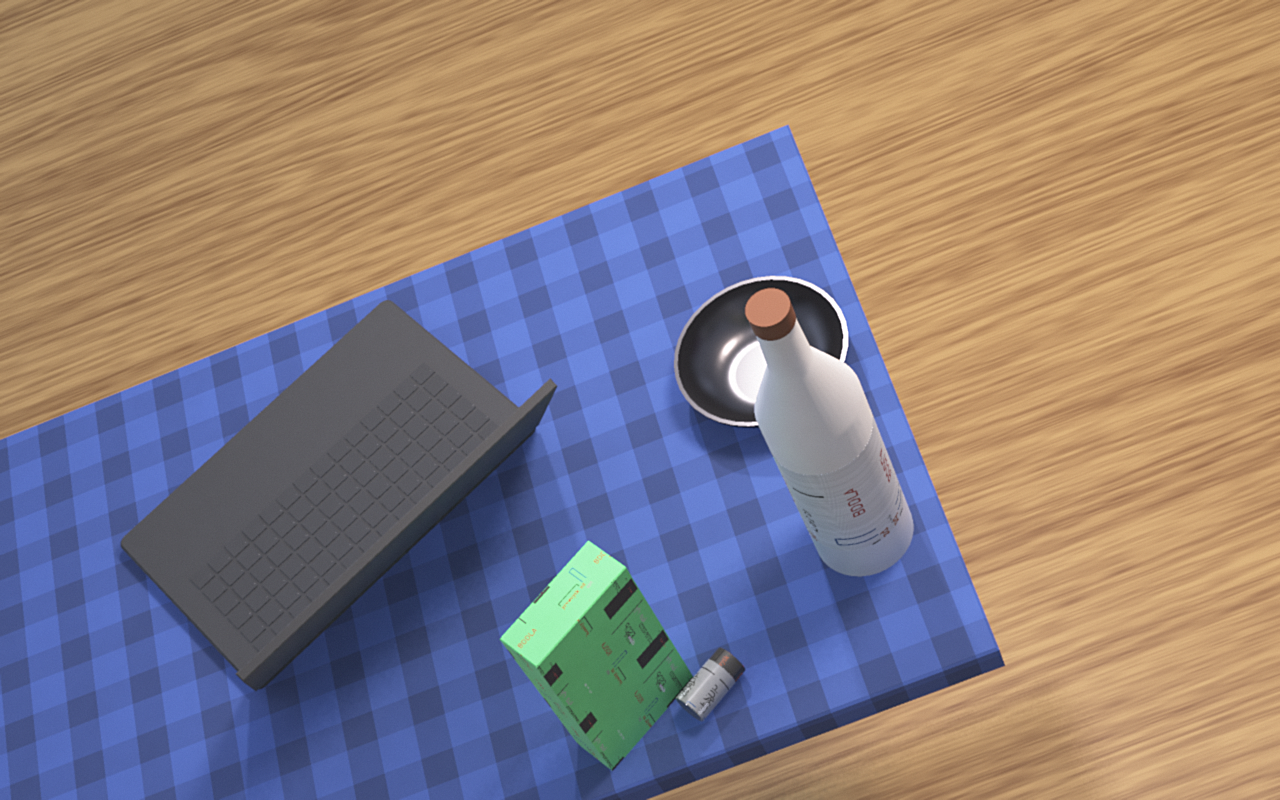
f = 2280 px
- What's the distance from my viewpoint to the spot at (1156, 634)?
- 7.8 ft
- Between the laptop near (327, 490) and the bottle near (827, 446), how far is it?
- 1.7 ft
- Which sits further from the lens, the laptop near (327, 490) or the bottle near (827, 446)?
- The laptop
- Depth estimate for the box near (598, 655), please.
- 5.2 ft
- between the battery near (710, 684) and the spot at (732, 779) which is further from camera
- The spot at (732, 779)
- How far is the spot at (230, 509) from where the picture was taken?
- 6.2 ft
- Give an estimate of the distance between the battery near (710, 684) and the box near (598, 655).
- 0.4 ft
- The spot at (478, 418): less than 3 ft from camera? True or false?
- False
